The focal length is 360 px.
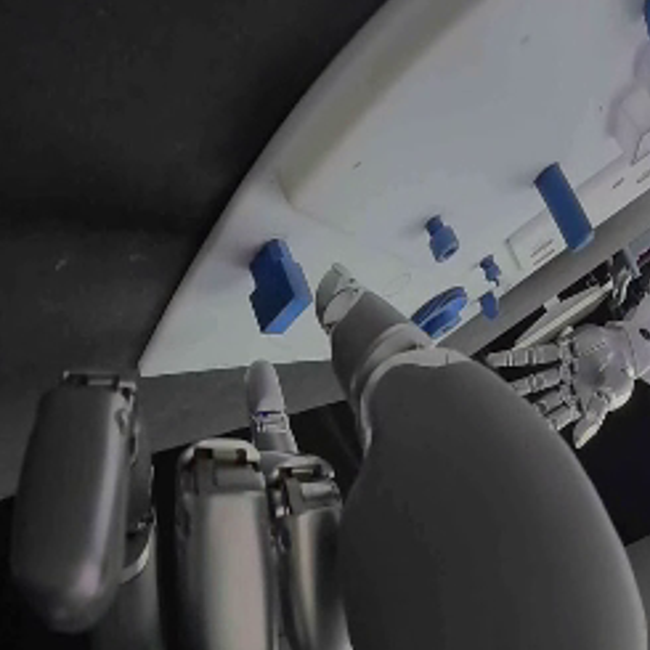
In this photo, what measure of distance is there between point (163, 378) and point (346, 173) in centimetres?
15.0

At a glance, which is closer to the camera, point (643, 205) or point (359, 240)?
point (359, 240)

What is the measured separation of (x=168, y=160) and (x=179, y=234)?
1.13 inches

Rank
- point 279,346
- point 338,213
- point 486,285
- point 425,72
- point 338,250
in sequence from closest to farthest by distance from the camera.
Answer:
point 425,72
point 338,213
point 338,250
point 279,346
point 486,285

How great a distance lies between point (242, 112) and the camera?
10.2 cm

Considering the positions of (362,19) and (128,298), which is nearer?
(362,19)

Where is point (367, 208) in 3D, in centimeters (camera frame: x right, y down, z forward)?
(1.5, -3.4, 12.9)

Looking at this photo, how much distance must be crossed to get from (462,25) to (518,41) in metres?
0.024

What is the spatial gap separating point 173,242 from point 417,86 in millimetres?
92

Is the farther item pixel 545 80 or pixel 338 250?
pixel 338 250

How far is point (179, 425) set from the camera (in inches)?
10.57

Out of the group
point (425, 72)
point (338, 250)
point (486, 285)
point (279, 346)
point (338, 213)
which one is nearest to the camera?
point (425, 72)

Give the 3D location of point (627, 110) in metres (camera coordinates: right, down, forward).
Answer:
(0.164, -0.108, 0.148)

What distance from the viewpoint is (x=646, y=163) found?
0.699 ft

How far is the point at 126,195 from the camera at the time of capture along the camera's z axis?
4.00 inches

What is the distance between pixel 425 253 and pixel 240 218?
104 millimetres

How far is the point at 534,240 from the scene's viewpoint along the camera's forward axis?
10.46 inches

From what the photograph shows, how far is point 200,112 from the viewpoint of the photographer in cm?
9.5

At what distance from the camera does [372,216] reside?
0.135 meters

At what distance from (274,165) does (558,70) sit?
0.104m

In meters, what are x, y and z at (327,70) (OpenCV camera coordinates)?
(0.000, -0.061, 0.100)

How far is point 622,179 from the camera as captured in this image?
0.228 metres

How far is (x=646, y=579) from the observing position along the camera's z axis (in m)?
1.744
